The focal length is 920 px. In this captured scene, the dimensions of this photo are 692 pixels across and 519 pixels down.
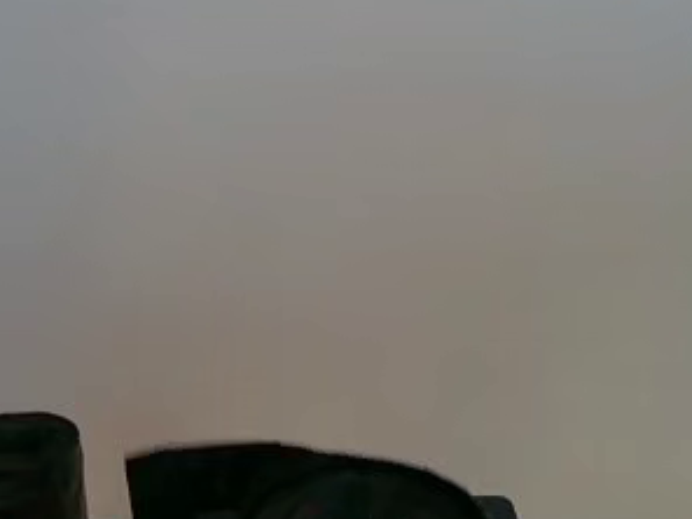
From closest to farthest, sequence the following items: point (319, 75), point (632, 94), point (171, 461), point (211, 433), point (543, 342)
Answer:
point (171, 461) < point (632, 94) < point (319, 75) < point (543, 342) < point (211, 433)

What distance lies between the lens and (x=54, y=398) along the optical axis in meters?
0.525

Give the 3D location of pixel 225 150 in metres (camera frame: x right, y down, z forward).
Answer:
(-0.058, -0.052, 0.441)

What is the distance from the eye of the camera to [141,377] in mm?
504

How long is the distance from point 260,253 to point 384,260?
0.063 metres

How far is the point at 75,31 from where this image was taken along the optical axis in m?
0.433

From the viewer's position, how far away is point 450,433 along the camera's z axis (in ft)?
1.559

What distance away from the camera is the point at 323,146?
0.429 m

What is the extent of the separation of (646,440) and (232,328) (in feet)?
0.702

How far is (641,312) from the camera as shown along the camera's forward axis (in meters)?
0.426

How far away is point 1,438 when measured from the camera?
0.342 meters

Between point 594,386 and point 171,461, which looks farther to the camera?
point 594,386

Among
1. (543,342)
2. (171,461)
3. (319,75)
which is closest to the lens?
(171,461)

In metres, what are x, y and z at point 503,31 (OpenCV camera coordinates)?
(0.067, -0.097, 0.391)

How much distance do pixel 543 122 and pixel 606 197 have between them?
0.145 feet

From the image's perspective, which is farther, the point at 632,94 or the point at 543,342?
the point at 543,342

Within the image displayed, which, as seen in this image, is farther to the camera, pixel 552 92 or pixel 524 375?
pixel 524 375

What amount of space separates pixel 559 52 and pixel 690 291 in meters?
0.124

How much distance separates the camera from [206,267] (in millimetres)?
468

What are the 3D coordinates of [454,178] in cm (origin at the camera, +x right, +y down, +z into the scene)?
(4.9, -3.7, 42.1)

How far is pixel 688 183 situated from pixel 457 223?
102 millimetres

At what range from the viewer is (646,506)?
1.529ft

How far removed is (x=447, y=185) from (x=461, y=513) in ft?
0.942
